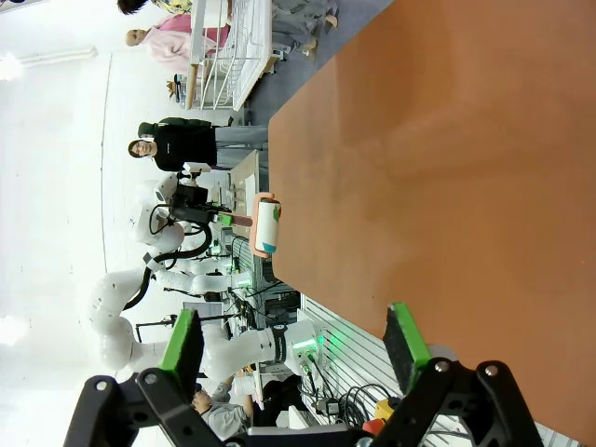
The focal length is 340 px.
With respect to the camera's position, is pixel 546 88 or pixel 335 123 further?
pixel 335 123

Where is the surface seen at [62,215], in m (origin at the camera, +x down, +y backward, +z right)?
(-0.162, -3.112, -2.623)

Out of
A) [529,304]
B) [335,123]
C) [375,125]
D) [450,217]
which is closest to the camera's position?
[529,304]

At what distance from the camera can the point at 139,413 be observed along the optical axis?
0.10 metres

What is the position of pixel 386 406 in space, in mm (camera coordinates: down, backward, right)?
(388, -655, 194)

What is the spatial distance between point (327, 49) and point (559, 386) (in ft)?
9.16

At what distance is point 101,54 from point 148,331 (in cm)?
333.4

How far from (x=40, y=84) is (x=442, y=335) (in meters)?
4.57

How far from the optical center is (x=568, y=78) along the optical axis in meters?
0.23

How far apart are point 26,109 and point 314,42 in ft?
11.14

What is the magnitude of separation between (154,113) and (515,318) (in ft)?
12.86

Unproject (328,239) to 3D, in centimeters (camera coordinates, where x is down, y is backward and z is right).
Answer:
(2.4, -83.3, 7.3)

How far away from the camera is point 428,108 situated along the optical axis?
0.45 meters

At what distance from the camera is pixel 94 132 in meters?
3.21

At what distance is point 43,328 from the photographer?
9.902 ft

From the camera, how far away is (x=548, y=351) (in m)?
0.27

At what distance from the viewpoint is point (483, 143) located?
362mm

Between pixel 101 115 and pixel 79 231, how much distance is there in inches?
52.23

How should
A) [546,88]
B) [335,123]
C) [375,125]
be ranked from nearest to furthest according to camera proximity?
[546,88] < [375,125] < [335,123]

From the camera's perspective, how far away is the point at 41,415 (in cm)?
267.4

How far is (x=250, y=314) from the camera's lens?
7.906 ft

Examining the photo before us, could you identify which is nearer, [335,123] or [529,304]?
[529,304]

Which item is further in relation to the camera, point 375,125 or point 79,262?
point 79,262
